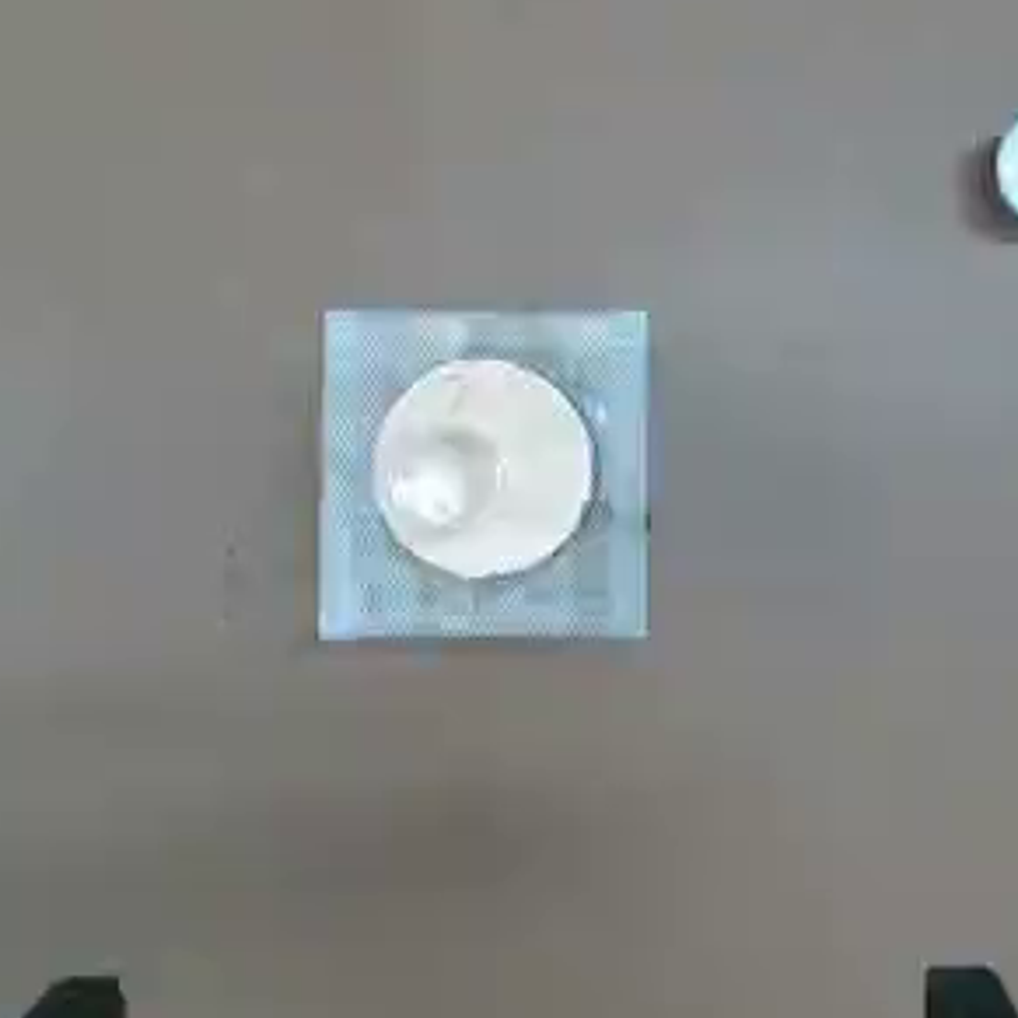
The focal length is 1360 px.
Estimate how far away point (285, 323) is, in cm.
64.5
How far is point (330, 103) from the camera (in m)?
0.641
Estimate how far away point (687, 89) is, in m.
0.634
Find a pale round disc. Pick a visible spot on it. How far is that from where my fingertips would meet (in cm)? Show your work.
Where the fingertips would meet: at (539, 980), depth ~ 15.6 cm
Pale round disc: at (481, 449), depth ~ 51.3 cm
Forward = object depth - fingertip depth = 51.3 - 15.6 = 35.7 cm
Right of the fingertips ~ -4.1 cm
Down from the fingertips ~ -7.6 cm
Total distance = sqrt(forward**2 + right**2 + down**2) = sqrt(35.7**2 + (-4.1)**2 + (-7.6)**2) = 36.7 cm
